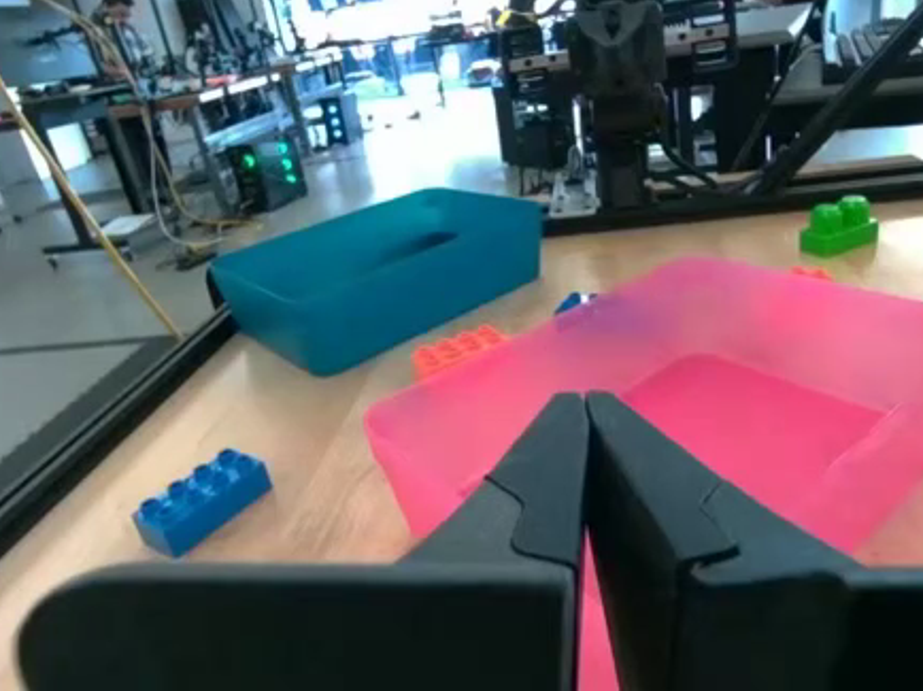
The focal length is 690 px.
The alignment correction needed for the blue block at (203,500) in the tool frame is 178 mm left and 161 mm down.
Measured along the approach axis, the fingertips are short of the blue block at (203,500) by 210 mm.
